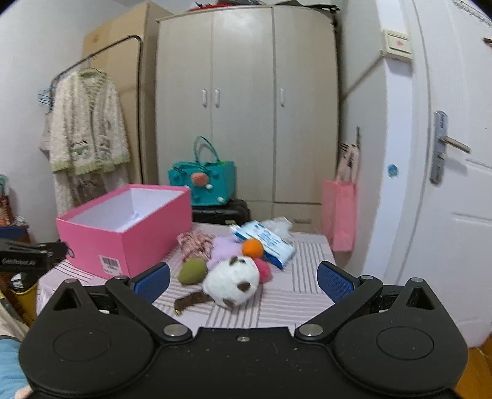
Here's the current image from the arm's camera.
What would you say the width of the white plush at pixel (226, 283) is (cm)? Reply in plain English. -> The physical width of the white plush at pixel (226, 283) comes out to 8.1 cm.
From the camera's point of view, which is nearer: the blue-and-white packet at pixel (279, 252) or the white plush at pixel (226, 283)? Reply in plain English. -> Out of the blue-and-white packet at pixel (279, 252) and the white plush at pixel (226, 283), closest to the camera is the white plush.
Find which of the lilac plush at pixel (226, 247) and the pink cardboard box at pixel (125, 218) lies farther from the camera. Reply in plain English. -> Between the lilac plush at pixel (226, 247) and the pink cardboard box at pixel (125, 218), the greater distance from the camera belongs to the pink cardboard box.
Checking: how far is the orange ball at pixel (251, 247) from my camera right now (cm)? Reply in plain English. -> The orange ball at pixel (251, 247) lies at roughly 40.7 cm from the camera.
